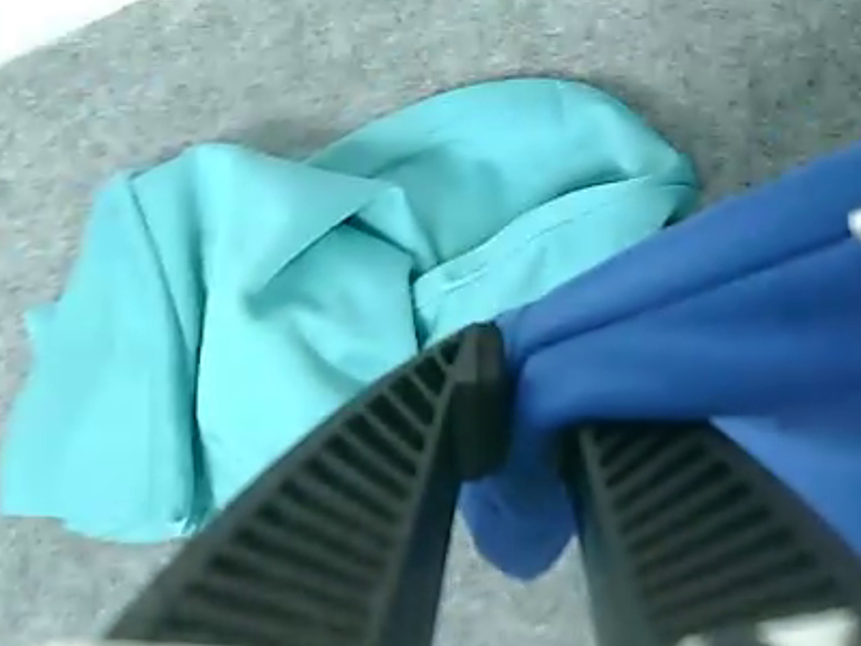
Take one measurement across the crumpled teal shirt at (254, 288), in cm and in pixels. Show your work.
Physical span ≈ 23.3 cm
Edges: (1, 453), (574, 82)
Span in the image = √((574 − 1)² + (453 − 82)²) = 683 px
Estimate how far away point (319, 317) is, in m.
0.288
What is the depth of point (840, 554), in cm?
8.9
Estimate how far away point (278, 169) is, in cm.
31.7
